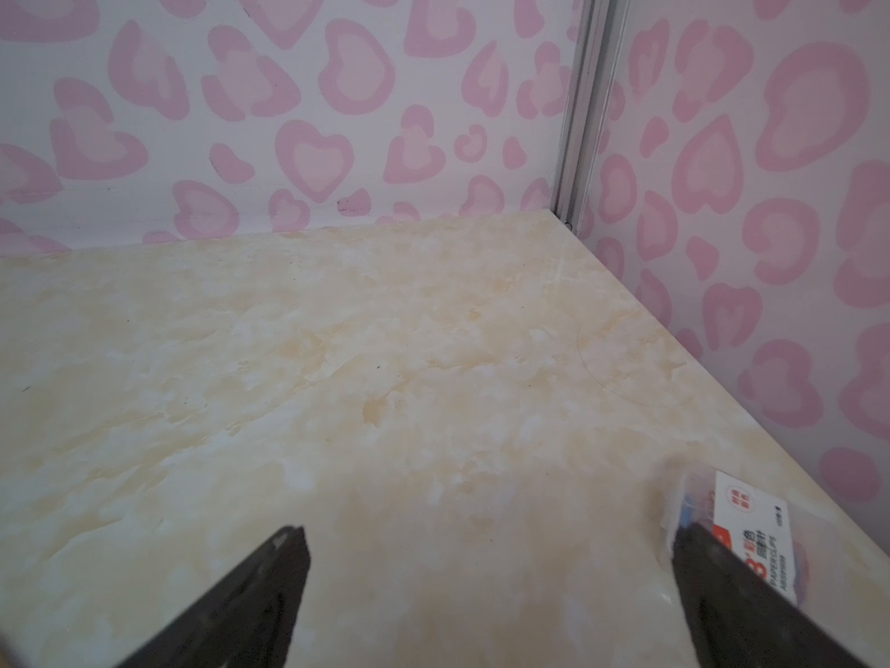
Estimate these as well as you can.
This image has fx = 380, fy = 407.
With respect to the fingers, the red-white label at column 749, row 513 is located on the right.
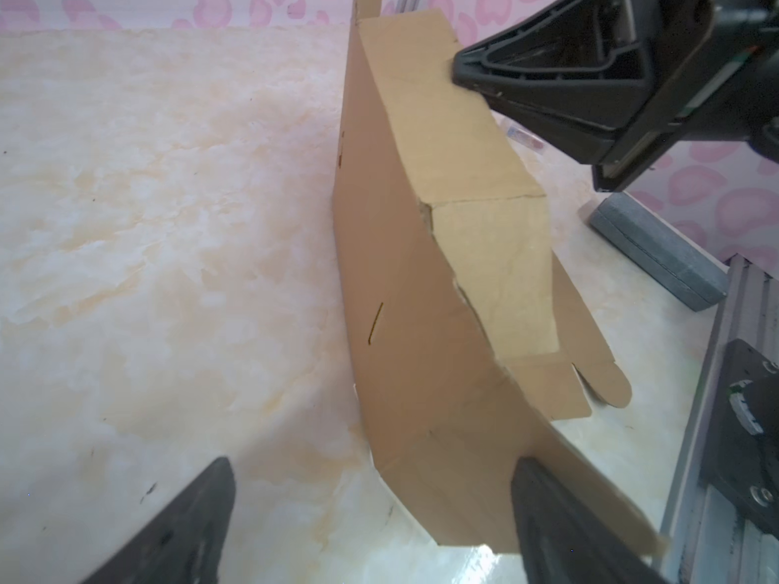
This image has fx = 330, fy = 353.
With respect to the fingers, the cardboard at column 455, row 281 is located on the right.
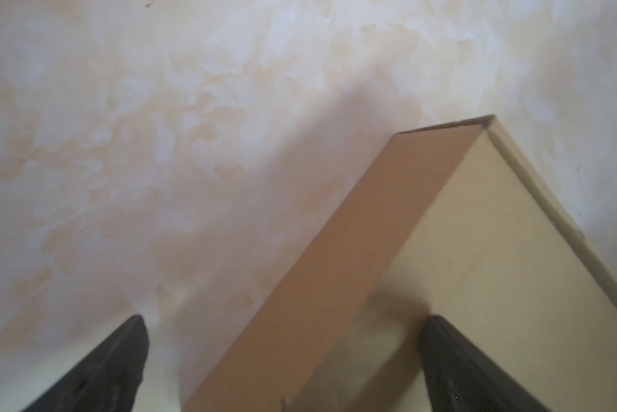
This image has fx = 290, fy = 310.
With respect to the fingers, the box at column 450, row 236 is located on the right.
